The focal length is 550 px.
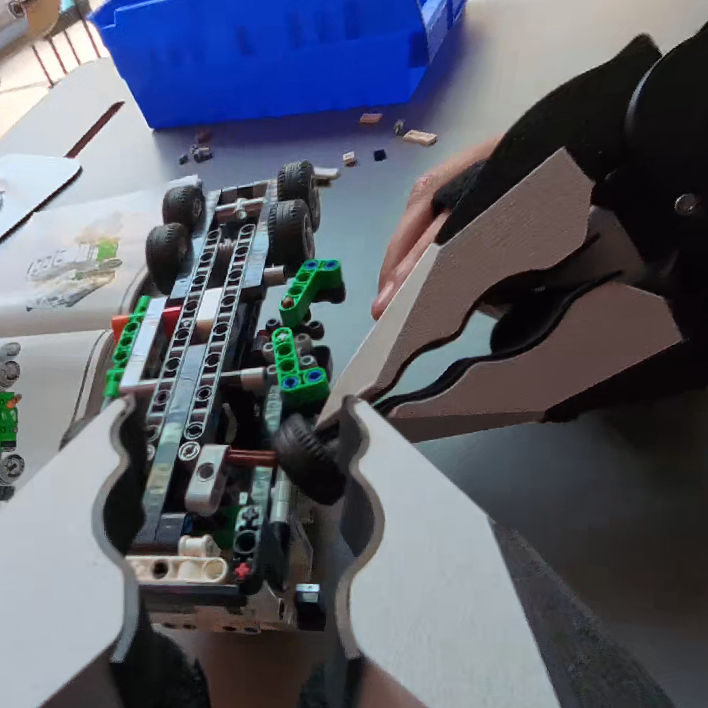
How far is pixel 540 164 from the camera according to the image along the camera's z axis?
176mm

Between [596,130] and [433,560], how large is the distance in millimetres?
137

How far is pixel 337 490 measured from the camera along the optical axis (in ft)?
0.521

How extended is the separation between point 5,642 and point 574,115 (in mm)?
184

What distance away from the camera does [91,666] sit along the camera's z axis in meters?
0.057

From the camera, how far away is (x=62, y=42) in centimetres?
341.1

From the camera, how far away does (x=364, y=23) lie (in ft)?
1.530

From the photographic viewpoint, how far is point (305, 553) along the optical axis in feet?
0.608

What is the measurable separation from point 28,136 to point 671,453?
727mm

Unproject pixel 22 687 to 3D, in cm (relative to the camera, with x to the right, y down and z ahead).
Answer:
(-4.0, 4.0, 5.3)

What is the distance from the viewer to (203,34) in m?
0.499

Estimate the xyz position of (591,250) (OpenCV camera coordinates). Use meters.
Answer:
(0.067, -0.026, 0.190)

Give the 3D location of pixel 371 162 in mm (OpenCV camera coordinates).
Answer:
(6, -132, 450)

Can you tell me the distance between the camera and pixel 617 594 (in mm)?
202

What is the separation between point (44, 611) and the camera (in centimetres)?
6.4
